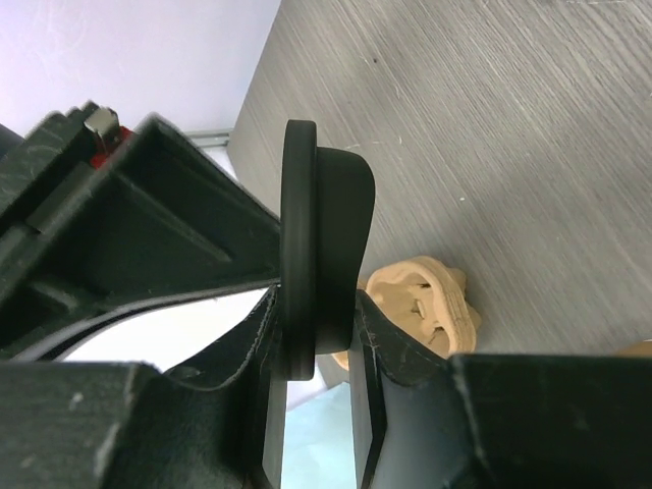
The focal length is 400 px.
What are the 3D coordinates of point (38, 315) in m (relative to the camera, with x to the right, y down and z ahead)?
(-0.087, 0.021, 0.119)

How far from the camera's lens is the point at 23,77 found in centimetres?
52.9

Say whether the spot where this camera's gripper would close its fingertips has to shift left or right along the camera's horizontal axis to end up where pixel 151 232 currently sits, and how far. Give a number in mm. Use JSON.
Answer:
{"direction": "left", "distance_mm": 57}

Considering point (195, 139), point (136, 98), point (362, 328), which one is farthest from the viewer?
point (195, 139)

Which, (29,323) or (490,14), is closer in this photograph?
(29,323)

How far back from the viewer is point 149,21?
1.743 feet

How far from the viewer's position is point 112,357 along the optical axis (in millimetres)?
594

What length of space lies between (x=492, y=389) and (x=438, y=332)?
38.6 cm

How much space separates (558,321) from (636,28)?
21.2 centimetres

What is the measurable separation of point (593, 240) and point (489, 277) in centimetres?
9.6

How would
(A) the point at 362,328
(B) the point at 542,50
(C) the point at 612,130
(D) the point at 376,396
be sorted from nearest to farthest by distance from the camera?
1. (D) the point at 376,396
2. (A) the point at 362,328
3. (C) the point at 612,130
4. (B) the point at 542,50

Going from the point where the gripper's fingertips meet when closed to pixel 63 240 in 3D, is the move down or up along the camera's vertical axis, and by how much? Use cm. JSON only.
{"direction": "up", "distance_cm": 2.0}

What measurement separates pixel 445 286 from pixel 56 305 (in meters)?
0.286

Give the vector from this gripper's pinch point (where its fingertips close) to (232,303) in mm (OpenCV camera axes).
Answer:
(-164, 82, 562)

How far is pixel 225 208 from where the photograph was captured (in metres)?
0.148

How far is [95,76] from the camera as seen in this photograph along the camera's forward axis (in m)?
0.571

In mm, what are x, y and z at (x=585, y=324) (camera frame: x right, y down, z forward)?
(201, 61, 308)

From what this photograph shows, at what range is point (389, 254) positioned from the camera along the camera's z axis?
473 millimetres

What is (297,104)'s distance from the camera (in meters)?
0.561

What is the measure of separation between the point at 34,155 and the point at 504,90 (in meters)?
0.322

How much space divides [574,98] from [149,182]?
0.289 meters

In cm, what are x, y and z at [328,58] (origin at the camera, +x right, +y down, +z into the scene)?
(0.2, -23.0, 48.6)

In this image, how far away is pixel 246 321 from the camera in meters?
0.105

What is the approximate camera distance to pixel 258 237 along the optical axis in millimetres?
152

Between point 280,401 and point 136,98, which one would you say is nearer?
point 280,401

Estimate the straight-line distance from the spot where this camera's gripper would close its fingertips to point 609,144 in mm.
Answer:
247

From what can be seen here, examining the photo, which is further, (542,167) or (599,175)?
(542,167)
